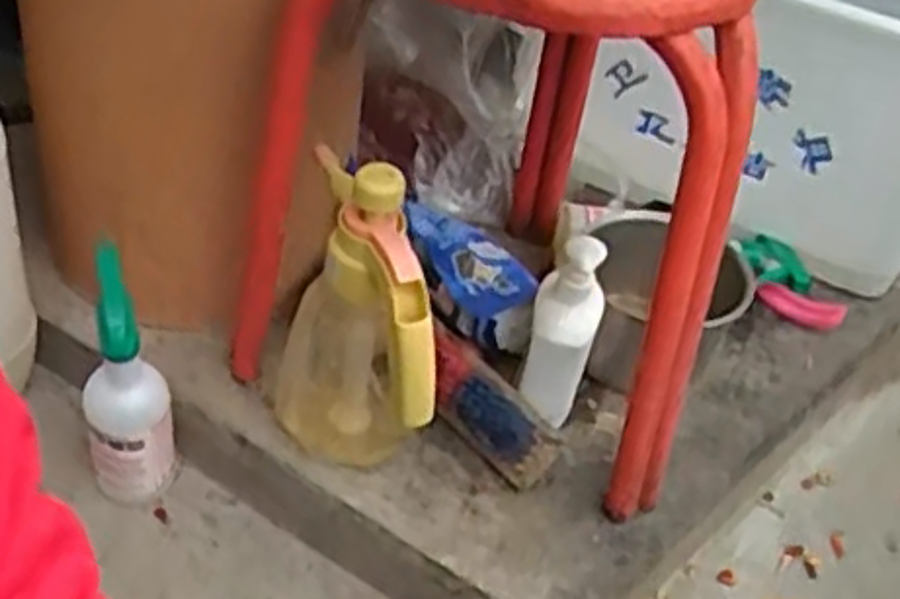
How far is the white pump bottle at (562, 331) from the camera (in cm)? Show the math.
Opposite edges: (597, 238), (538, 415)
True span ≈ 16.0 cm
Span in pixels = √((597 − 538)² + (415 − 238)²) = 187 px
Focal length ≈ 1120 px
Depth = focal length × true span / span in pixels = 1120 × 16.0 / 187 = 95.8 cm
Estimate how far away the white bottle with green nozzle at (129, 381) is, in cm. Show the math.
Opposite edges: (106, 239), (139, 503)
True span ≈ 22.8 cm
Span in pixels = √((139 − 106)² + (503 − 239)²) = 266 px
Depth = focal length × true span / span in pixels = 1120 × 22.8 / 266 = 96.0 cm
